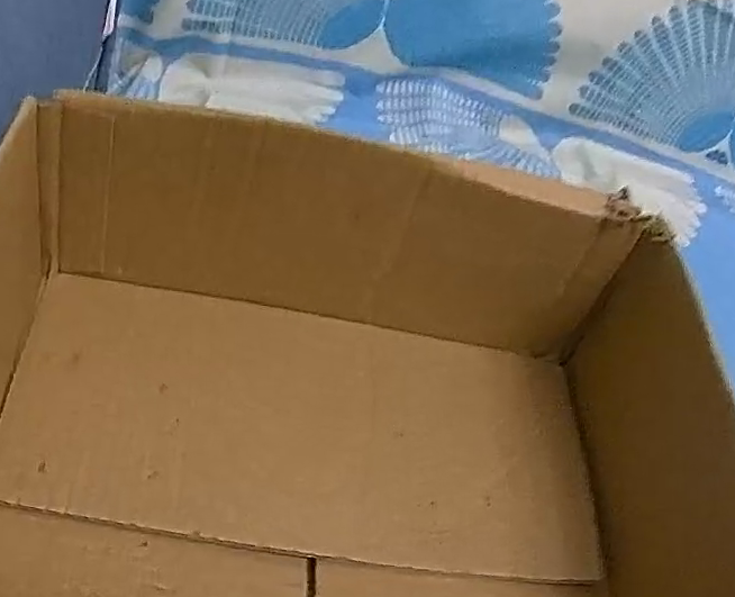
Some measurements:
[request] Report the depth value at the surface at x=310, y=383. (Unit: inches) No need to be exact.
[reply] approximately 15 in
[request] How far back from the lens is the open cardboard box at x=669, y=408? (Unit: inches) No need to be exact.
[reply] approximately 13 in
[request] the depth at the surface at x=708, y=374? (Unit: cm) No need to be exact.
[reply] approximately 31 cm
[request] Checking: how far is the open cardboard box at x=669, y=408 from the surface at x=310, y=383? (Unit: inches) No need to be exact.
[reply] approximately 6 in
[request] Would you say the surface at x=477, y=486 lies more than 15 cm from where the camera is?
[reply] yes
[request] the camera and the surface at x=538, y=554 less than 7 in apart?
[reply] no
